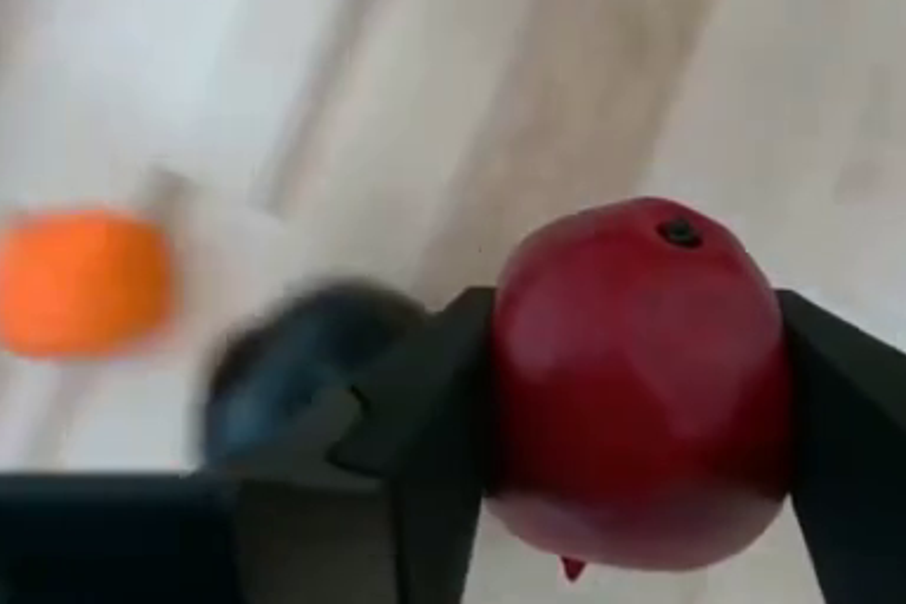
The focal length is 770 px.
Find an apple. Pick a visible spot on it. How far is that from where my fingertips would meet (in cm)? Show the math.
Where the fingertips would meet: at (632, 320), depth ≈ 10.9 cm
Apple: at (642, 381), depth ≈ 8.1 cm
Ahead = object depth - fingertip depth = 8.1 - 10.9 = -2.8 cm
Right of the fingertips ≈ -0.2 cm
Down from the fingertips ≈ 0.2 cm
Distance = √(ahead² + right² + down²) = √((-2.8)² + (-0.2)² + 0.2²) = 2.8 cm
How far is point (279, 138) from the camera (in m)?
0.21
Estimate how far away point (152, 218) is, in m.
0.21
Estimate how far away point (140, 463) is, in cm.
19.5
